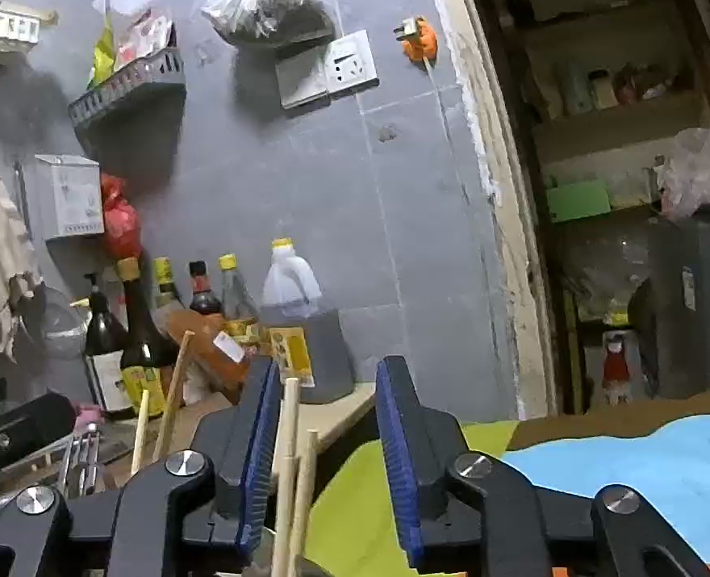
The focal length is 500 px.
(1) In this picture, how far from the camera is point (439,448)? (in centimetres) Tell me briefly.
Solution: Estimated at 9.3 centimetres.
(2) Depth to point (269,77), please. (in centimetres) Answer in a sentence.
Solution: I'd say 78.2 centimetres.
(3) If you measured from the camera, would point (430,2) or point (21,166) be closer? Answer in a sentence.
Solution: The closer one is point (430,2).
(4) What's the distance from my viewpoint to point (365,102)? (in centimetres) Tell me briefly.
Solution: 72.3 centimetres, roughly.
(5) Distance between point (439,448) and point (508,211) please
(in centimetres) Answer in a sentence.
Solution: They're about 63.0 centimetres apart.
